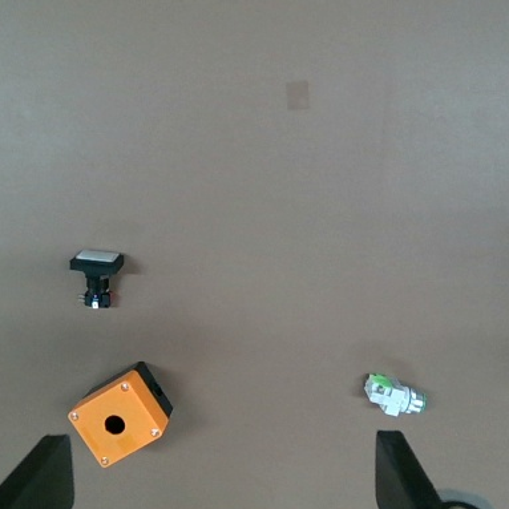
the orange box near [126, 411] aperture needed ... 9cm
